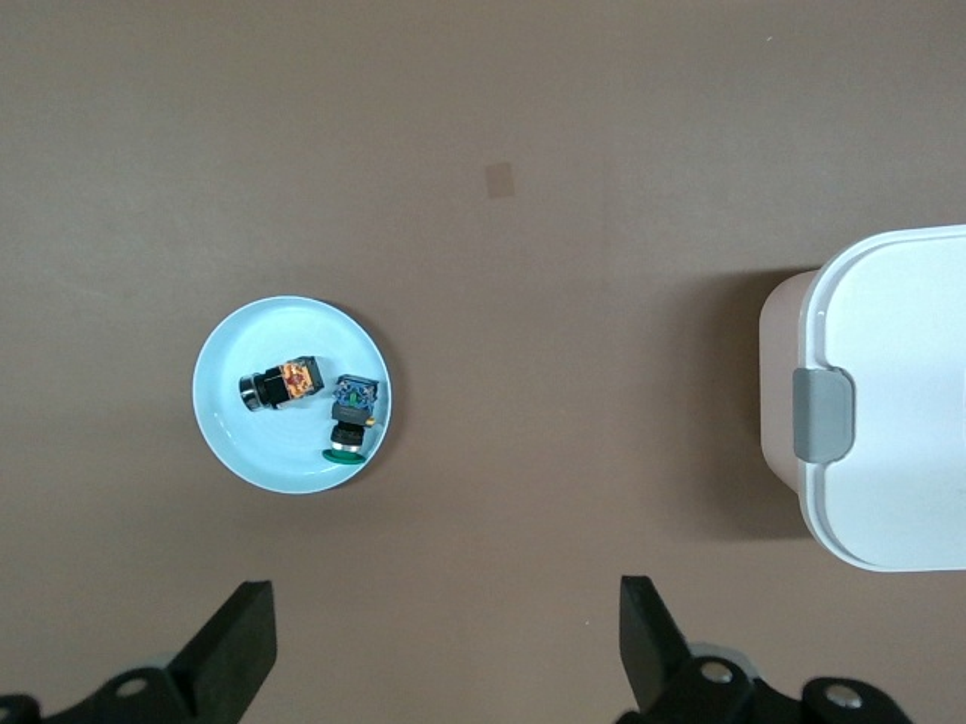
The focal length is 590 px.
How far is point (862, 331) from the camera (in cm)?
38.2
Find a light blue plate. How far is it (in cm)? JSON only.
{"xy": [227, 438], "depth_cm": 55.7}
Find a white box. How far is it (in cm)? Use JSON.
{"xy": [891, 392], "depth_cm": 38.7}
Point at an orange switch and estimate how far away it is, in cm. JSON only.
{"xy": [283, 383], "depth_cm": 52.4}
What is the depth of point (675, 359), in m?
0.54
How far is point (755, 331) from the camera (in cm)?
53.5
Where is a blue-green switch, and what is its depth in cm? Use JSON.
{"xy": [352, 412], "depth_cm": 52.4}
